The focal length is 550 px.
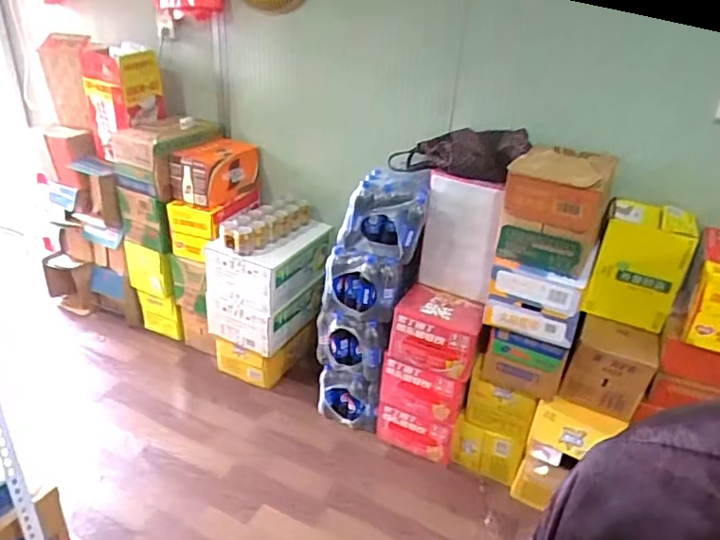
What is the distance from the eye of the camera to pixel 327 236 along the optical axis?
2.287 metres

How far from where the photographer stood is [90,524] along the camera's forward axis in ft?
5.560

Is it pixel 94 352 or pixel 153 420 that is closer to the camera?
pixel 153 420

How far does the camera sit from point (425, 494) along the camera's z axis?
1882 millimetres

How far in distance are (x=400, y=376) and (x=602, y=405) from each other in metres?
0.649

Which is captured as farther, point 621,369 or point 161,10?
point 161,10

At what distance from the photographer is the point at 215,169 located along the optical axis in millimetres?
2134

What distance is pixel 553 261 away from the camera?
1.498m

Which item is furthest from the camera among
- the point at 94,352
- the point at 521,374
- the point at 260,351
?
the point at 94,352

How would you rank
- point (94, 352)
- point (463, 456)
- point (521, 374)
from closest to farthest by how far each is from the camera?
point (521, 374) < point (463, 456) < point (94, 352)

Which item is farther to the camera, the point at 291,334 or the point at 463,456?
the point at 291,334

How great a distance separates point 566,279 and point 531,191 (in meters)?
0.263

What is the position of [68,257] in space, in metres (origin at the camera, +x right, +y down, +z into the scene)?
(-1.341, -0.059, 2.571)

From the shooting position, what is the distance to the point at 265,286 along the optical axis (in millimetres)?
2014

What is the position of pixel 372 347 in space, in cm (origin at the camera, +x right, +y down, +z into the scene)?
(4.6, 27.5, 195.6)

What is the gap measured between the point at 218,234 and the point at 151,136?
1.490 ft

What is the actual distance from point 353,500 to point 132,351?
1194 mm

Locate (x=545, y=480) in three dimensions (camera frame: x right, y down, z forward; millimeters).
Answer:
(585, 666, 1722)

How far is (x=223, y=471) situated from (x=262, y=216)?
92.1 centimetres

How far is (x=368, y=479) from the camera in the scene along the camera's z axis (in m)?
1.905

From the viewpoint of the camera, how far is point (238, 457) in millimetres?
1944

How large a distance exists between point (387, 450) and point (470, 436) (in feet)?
1.049

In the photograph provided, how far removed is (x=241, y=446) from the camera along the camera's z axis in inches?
78.42
